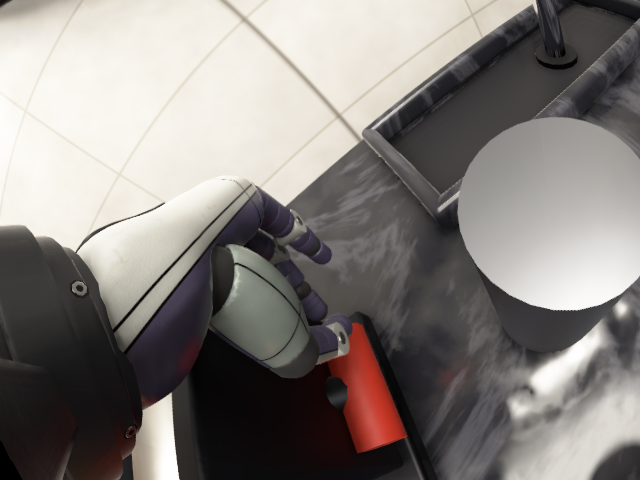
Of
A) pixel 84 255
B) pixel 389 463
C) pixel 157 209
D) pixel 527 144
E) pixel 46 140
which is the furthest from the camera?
pixel 46 140

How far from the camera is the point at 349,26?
0.353 m

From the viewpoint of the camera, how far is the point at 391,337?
24.3cm

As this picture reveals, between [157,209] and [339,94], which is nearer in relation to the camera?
[157,209]

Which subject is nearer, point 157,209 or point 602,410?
point 157,209

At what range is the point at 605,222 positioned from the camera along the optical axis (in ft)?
0.225

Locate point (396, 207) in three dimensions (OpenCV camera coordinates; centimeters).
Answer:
(8.3, -3.5, 30.7)

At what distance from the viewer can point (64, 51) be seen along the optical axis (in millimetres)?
241

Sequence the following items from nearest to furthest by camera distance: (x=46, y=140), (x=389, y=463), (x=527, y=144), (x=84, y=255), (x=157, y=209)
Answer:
1. (x=84, y=255)
2. (x=157, y=209)
3. (x=527, y=144)
4. (x=389, y=463)
5. (x=46, y=140)

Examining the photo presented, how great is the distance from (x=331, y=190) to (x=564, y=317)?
0.337 meters

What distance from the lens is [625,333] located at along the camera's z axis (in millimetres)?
115

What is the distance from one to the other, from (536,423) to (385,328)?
0.510 ft

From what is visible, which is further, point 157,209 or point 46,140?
point 46,140

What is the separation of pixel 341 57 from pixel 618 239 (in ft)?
1.418

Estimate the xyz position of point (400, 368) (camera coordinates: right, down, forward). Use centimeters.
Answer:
(6.8, 10.8, 22.3)

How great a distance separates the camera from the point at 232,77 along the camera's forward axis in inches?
14.43

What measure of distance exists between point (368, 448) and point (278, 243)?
0.423 feet

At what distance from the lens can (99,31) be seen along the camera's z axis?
248 millimetres

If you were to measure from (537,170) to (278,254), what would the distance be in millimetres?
137

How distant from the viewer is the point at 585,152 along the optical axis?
0.082 metres

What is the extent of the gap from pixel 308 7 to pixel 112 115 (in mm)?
332

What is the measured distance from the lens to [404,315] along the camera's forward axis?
9.64 inches

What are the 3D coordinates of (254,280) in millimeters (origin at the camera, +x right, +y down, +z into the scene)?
(-19, 12, 83)
